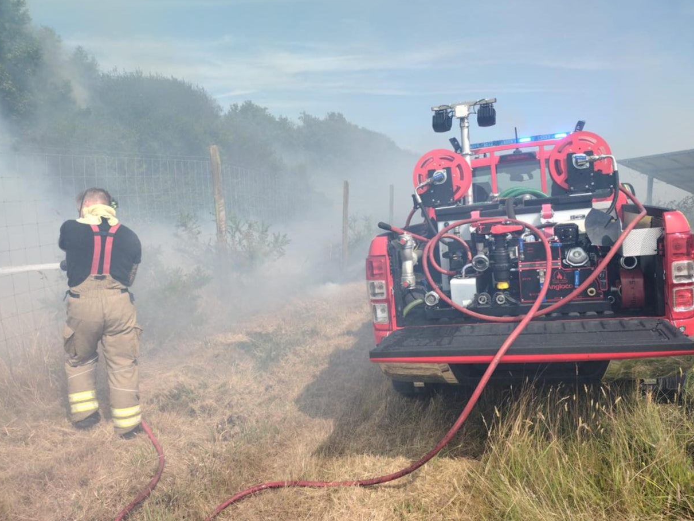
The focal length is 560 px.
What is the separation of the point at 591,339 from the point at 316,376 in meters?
2.96

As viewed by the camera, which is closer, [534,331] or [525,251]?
[534,331]

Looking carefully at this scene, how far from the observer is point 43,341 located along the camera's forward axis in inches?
213

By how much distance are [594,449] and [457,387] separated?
4.90ft

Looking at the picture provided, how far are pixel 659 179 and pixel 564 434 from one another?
61.2 feet

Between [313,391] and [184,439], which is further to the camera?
[313,391]

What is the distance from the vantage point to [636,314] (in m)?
3.58

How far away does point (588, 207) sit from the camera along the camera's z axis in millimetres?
4041

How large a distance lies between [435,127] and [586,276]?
8.64 ft

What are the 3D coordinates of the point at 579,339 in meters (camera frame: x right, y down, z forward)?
(1.28, 0.43, 3.01)

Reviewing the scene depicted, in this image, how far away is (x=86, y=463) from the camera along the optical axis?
3818 millimetres

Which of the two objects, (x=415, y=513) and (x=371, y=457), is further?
(x=371, y=457)

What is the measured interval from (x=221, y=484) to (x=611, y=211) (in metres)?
3.33

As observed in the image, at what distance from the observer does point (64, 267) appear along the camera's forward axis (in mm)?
4488

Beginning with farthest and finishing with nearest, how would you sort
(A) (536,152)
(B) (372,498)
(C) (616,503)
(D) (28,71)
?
1. (D) (28,71)
2. (A) (536,152)
3. (B) (372,498)
4. (C) (616,503)

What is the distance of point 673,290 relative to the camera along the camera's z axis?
3.21m

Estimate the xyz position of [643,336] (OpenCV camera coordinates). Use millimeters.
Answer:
(1600, 409, 2949)

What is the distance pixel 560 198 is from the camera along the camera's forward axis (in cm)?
407

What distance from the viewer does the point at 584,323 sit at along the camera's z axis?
11.0 ft

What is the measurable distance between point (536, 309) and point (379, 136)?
54.7 meters

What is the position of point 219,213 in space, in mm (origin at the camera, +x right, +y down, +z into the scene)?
(-1943, -712, 8648)

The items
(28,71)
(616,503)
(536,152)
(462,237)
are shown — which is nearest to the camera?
(616,503)

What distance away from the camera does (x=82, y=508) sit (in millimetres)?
3237
